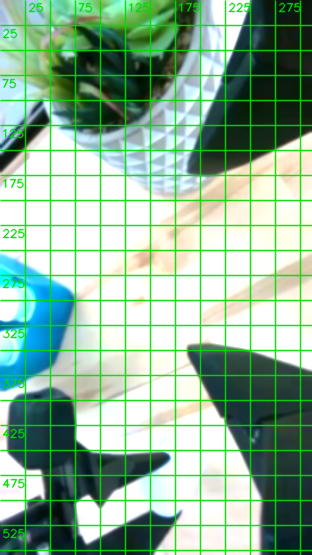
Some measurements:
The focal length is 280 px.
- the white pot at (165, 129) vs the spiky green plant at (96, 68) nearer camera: the spiky green plant
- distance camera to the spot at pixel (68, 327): 35.4 cm
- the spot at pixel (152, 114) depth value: 16.9 cm
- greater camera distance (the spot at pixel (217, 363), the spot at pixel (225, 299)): the spot at pixel (225, 299)
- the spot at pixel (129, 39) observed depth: 14.9 cm
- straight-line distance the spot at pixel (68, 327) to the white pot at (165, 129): 26.0 cm
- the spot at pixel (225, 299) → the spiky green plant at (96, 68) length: 20.4 cm
